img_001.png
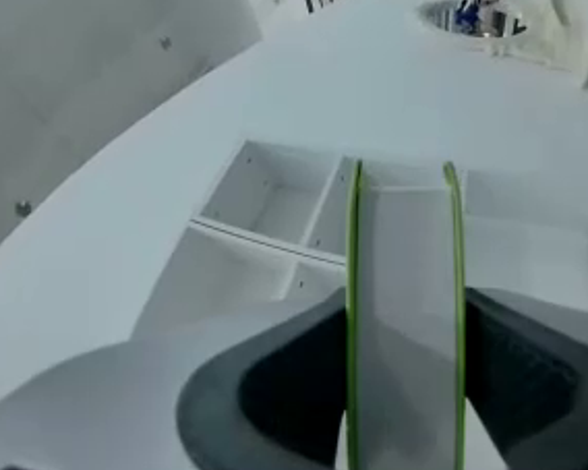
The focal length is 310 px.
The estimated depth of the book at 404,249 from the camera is 0.086 m.
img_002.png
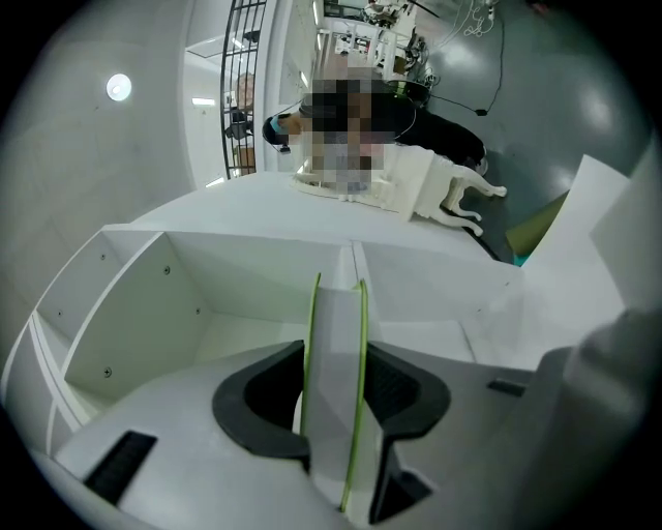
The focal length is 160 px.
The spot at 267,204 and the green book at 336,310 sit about 0.952 m from each other.
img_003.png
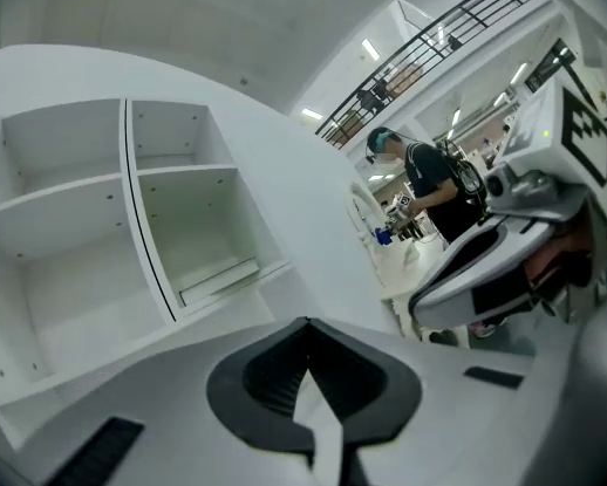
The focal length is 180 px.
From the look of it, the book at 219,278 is 0.314 m from the camera.
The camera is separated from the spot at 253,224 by 0.481 m.
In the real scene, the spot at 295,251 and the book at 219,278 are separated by 0.498 m, point to point.
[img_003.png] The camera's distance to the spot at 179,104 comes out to 0.411 m.
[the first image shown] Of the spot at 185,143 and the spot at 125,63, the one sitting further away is the spot at 125,63.
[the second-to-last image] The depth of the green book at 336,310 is 0.101 m.
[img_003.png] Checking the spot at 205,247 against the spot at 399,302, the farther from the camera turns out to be the spot at 399,302.
